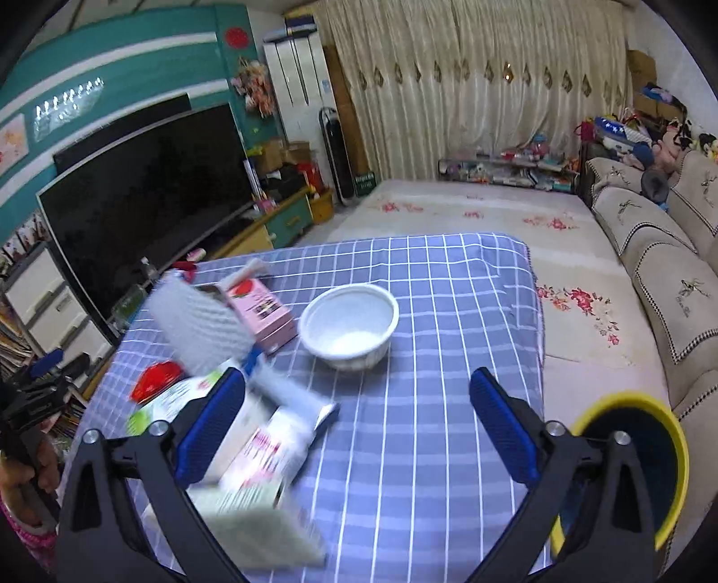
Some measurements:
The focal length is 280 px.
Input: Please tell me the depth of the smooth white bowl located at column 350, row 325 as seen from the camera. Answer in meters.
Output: 0.28 m
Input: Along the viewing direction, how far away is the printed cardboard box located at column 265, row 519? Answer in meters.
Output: 0.12 m
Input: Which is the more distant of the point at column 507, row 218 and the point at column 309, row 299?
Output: the point at column 507, row 218
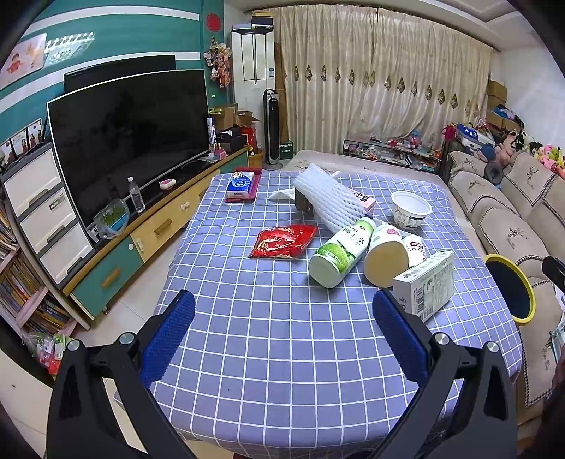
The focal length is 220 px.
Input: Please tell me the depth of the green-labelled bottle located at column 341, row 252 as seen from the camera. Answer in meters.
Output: 0.28 m
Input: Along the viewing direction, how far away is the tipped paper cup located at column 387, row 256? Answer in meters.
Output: 0.27 m
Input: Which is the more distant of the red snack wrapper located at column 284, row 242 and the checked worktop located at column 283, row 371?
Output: the red snack wrapper
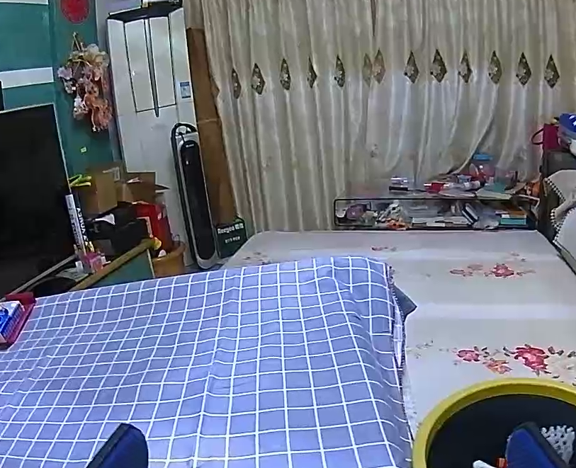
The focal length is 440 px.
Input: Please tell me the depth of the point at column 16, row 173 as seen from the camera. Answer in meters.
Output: 1.77 m
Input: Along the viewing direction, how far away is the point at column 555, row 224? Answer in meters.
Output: 1.87 m
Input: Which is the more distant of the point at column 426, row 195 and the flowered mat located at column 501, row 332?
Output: the point at column 426, row 195
